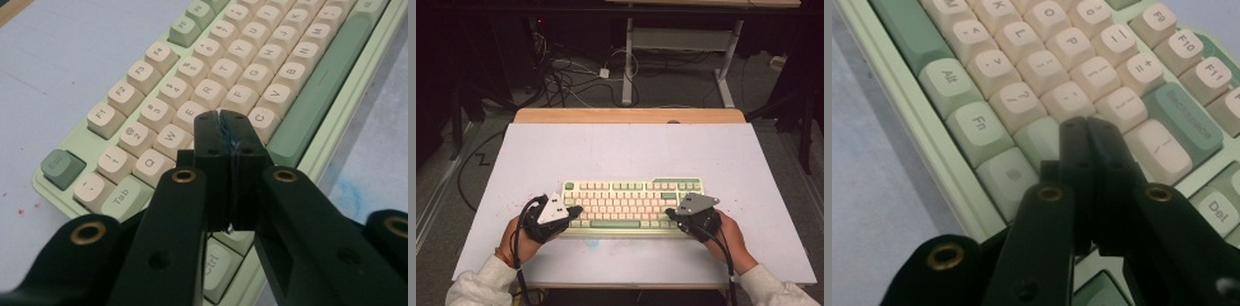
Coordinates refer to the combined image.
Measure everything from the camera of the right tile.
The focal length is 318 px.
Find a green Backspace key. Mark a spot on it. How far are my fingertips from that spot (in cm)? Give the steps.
Where the fingertips would meet: at (1085, 153), depth ≈ 11.2 cm
Green Backspace key: at (1184, 120), depth ≈ 13.2 cm
Ahead = object depth - fingertip depth = 13.2 - 11.2 = 2.0 cm
Right of the fingertips ≈ 4.3 cm
Down from the fingertips ≈ -1.3 cm
Distance = √(ahead² + right² + down²) = √(2.0² + 4.3² + (-1.3)²) = 4.9 cm
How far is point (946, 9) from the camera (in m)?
0.137
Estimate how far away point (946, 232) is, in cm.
12.3
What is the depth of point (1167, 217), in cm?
6.5
